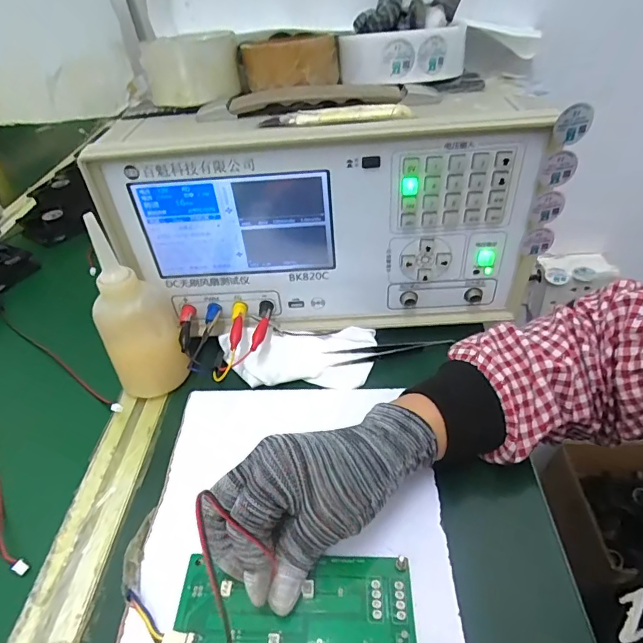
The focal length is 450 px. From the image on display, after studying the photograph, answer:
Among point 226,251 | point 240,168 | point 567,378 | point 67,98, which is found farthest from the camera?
point 67,98

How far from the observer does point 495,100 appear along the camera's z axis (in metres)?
0.36

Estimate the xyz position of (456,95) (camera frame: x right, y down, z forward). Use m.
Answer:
(0.110, -0.183, 0.365)

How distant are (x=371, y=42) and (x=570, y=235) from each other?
1.319 feet

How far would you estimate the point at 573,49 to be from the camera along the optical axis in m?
0.45

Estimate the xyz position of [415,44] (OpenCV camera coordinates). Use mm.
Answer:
(74, -219, 355)

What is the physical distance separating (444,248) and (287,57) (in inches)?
8.00

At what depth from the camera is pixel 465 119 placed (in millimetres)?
318

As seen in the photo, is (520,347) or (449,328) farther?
(449,328)

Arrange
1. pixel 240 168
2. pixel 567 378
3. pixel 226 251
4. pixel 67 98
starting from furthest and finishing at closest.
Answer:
pixel 67 98
pixel 226 251
pixel 240 168
pixel 567 378

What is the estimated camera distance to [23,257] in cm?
58.4

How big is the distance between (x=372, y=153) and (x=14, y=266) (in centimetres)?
49.7

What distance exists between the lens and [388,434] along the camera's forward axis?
28.0 centimetres

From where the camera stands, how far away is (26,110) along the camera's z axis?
0.50 m

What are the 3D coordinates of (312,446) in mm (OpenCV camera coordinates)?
(-5, 72, 259)

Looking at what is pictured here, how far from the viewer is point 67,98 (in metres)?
0.50

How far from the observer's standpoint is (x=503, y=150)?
0.33m

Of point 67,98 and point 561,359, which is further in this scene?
point 67,98

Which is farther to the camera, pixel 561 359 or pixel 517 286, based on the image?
pixel 517 286

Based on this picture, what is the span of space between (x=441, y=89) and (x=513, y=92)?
0.06 m

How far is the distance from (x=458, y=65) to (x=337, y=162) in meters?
0.15

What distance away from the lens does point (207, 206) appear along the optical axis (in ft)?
1.20

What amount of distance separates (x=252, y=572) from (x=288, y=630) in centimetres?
4.0
